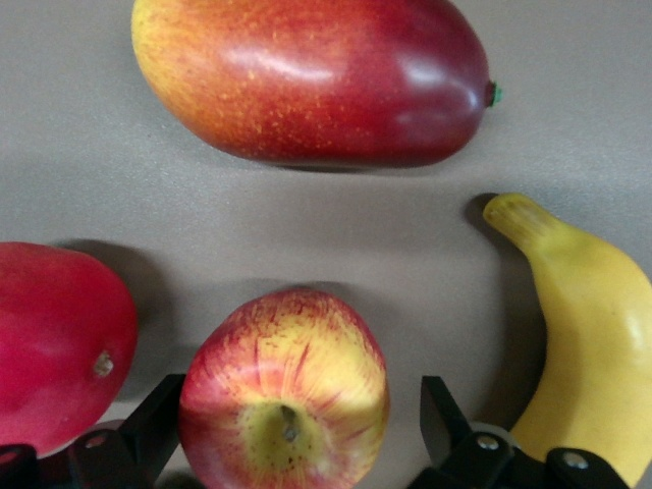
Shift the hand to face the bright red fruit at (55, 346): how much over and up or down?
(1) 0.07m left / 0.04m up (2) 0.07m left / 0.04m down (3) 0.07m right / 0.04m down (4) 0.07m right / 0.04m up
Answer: 1
